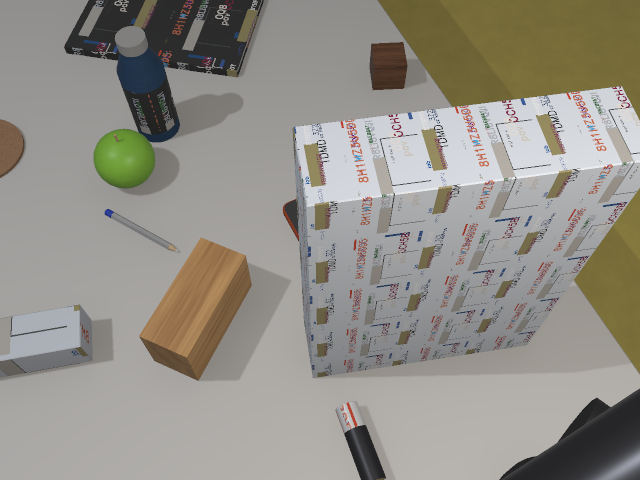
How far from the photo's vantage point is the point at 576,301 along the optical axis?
2.188 ft

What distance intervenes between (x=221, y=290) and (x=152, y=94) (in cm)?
24.0

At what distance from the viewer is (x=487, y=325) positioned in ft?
1.901

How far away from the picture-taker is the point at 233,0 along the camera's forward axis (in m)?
0.875

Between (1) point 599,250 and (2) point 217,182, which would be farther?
(1) point 599,250

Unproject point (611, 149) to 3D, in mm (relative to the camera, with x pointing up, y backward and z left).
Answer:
(53, -392, -171)

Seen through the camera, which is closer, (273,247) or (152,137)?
(273,247)

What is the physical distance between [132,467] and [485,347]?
13.31 inches

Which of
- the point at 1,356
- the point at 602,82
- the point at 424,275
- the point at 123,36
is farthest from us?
the point at 602,82

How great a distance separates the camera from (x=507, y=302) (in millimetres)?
541

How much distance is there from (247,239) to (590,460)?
498mm

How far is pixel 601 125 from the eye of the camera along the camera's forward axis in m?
0.401

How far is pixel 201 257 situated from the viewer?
622 mm

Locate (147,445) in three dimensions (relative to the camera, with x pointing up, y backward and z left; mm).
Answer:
(-184, -597, 154)

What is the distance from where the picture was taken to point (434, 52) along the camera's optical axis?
73.14 inches

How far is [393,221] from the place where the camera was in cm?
40.2

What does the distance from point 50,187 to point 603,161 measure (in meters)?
0.581
